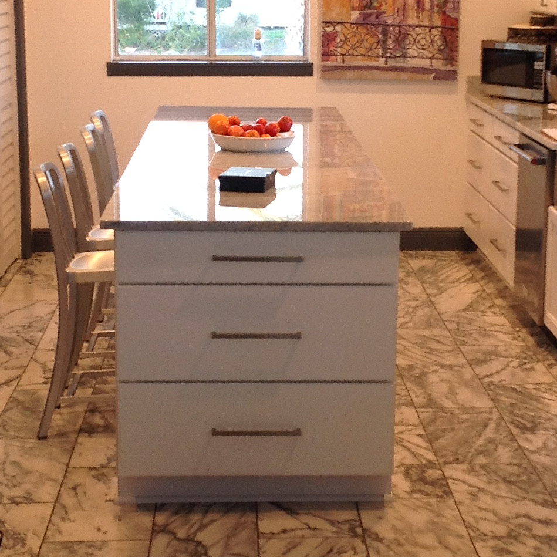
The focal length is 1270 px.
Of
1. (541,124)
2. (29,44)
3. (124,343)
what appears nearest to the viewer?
(124,343)

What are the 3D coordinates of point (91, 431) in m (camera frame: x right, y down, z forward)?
(-0.65, 0.54, 4.47)

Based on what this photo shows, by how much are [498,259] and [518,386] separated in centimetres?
143

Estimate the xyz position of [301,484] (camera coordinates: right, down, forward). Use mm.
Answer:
(71, 621, 3836)

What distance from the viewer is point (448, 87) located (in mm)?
7195

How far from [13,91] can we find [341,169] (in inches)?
116

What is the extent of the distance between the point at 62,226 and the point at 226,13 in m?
3.32

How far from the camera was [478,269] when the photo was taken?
6.92 meters

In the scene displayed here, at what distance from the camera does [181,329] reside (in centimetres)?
359

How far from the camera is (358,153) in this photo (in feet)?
15.8

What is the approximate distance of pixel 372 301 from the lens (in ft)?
11.8

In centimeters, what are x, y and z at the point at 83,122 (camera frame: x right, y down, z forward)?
(-110, -88, 721)

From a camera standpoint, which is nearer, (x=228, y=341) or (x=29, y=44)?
(x=228, y=341)

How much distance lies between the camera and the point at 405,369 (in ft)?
17.0

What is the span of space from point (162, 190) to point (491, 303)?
266 centimetres

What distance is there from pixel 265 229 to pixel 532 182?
232 centimetres

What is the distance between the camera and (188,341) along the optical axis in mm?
3595

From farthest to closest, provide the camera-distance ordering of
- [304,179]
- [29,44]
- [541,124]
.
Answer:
[29,44] → [541,124] → [304,179]

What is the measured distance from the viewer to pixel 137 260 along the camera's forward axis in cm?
353

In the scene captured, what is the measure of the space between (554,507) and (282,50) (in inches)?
160

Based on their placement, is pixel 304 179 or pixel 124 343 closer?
pixel 124 343

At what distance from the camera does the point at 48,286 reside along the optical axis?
6.44 meters

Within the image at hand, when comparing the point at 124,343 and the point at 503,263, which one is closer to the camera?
the point at 124,343
